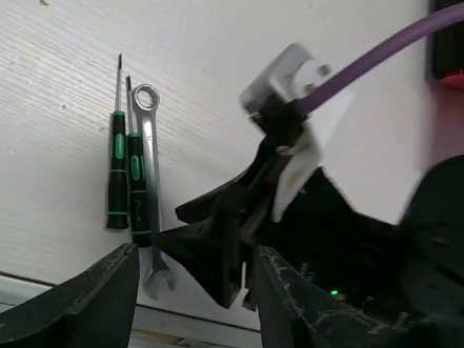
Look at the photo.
<question>Are my finger tips less than 50 cm off from the tools at 135,187?</question>
<answer>yes</answer>
